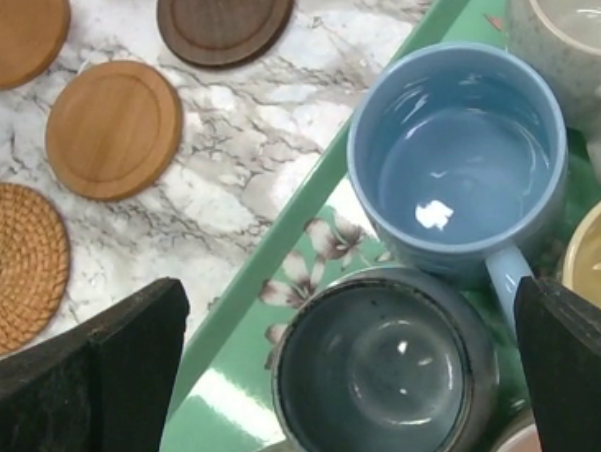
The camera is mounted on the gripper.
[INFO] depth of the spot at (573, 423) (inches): 4.1
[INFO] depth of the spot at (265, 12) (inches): 15.6
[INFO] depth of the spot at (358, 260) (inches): 13.9
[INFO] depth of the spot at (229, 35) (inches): 15.7
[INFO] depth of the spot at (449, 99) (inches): 12.6
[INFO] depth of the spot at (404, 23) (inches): 14.7
